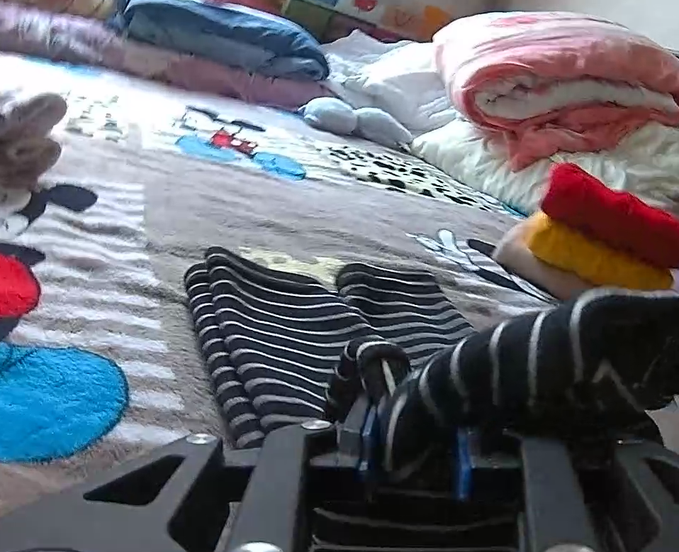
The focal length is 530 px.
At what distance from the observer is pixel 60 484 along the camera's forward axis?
0.170 meters

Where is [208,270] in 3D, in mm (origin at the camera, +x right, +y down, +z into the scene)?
(-80, -3, 315)

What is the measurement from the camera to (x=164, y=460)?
88mm

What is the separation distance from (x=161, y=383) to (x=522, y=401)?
19.4 cm

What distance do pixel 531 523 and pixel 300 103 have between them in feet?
4.208

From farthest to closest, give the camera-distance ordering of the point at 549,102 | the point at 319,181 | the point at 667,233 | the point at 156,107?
the point at 549,102 → the point at 156,107 → the point at 319,181 → the point at 667,233

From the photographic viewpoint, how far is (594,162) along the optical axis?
894 millimetres

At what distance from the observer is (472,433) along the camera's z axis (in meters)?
0.099

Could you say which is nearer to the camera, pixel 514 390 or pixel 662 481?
pixel 662 481

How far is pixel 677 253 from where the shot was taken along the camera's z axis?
1.648 feet

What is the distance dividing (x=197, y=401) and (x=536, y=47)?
39.50 inches

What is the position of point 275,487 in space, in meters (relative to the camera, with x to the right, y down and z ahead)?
(-0.011, 0.033, 0.079)

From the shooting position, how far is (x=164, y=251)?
37.4 centimetres

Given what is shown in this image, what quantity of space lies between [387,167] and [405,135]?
0.904 ft

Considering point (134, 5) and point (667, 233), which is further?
point (134, 5)

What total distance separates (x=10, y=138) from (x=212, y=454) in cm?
41.9

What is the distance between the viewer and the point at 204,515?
0.078 meters

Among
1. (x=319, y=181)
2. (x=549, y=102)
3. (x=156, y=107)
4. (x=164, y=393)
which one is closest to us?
(x=164, y=393)

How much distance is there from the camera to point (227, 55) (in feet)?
3.861

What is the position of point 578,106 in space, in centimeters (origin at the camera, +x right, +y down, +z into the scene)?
(47.4, -34.8, 94.8)

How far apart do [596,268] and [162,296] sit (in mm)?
455

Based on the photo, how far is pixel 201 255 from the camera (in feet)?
1.280

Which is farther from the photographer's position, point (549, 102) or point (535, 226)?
point (549, 102)
